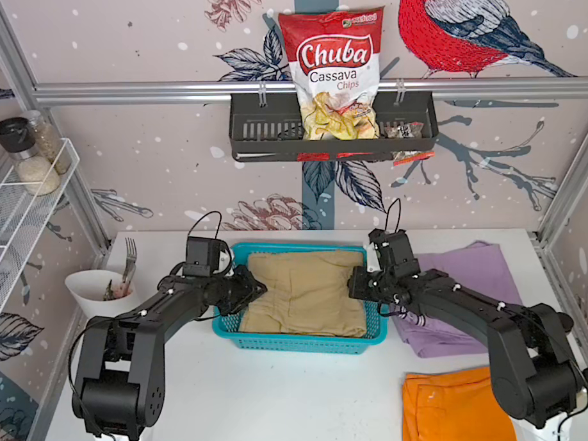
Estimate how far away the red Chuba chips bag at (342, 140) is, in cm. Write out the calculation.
Actual size ≈ 13.4 cm
Opposite edges: (307, 141), (377, 140)
Size in the image = √((377 − 307)² + (141 − 140)²) = 70 px
Focal length ≈ 470 px
Distance from the camera = focal length × actual size ÷ size in the image = 470 × 13.4 ÷ 70 = 90.0 cm
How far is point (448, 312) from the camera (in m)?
0.705
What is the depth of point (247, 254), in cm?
106.8
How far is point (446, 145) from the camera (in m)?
1.100
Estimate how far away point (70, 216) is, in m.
1.153
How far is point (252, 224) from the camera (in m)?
1.262
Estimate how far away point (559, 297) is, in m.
1.137
